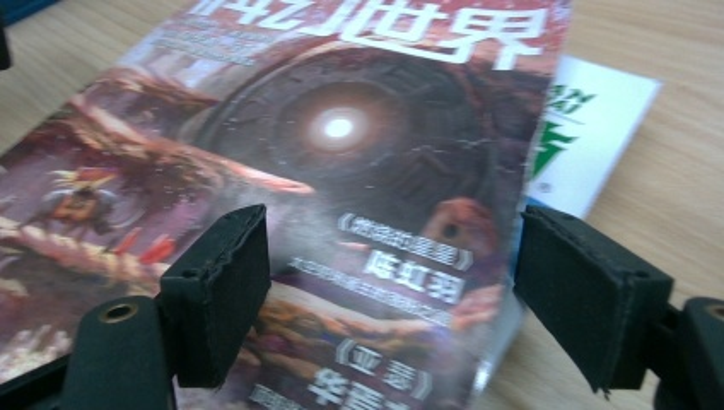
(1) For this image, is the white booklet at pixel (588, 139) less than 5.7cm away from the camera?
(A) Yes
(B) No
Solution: B
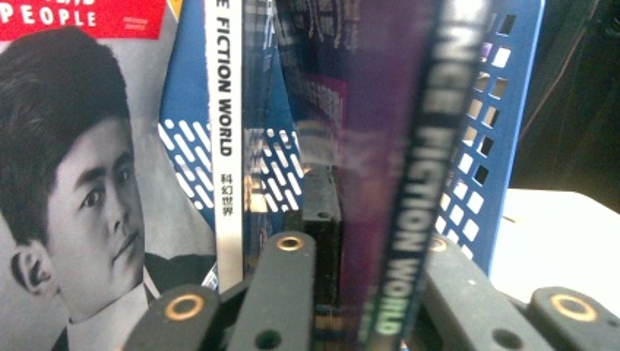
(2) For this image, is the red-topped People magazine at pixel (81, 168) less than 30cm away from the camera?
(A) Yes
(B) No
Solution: A
